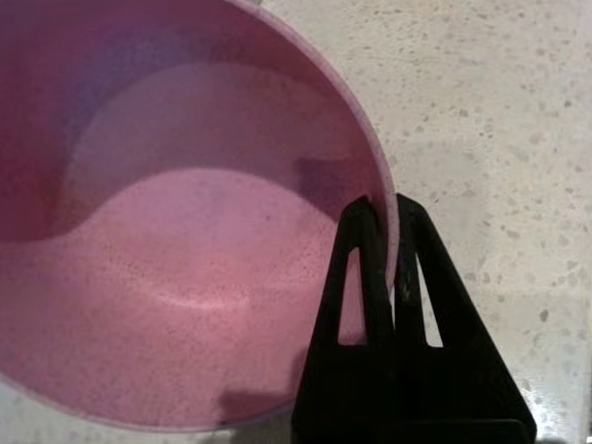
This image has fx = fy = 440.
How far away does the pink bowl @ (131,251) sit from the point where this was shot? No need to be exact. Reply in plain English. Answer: 18 cm from the camera.
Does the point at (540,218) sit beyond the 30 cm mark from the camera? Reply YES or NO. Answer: NO
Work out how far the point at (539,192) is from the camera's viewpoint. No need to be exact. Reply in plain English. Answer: About 16 cm from the camera.
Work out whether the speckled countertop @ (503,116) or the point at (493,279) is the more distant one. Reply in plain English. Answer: The speckled countertop @ (503,116), it's more distant.
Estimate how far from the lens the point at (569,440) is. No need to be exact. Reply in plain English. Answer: Somewhere near 13 cm.
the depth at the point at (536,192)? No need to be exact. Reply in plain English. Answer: The depth is 16 cm.
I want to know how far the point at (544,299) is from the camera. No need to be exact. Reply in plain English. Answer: I'd estimate 15 cm.
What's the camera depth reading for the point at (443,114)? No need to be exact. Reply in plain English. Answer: I'd say 19 cm.
